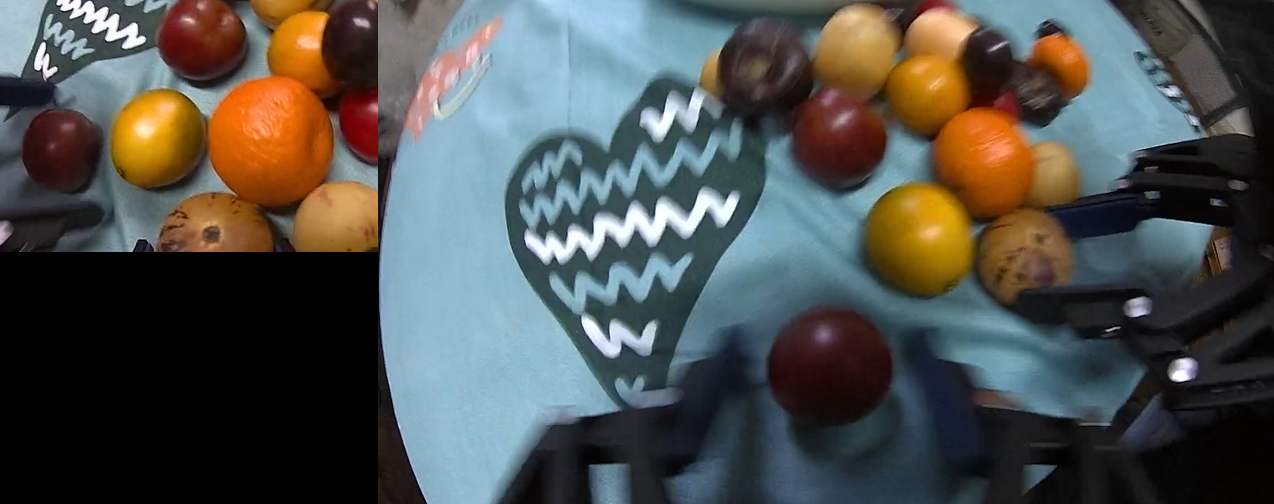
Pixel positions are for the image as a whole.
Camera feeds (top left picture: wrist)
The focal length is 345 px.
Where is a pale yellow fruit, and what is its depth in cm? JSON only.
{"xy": [346, 232], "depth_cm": 9.6}
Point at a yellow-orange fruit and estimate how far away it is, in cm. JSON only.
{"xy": [156, 138], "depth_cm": 12.7}
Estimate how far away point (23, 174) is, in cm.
17.9
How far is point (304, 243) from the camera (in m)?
0.103
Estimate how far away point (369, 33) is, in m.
0.089
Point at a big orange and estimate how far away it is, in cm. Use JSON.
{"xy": [270, 140], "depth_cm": 10.7}
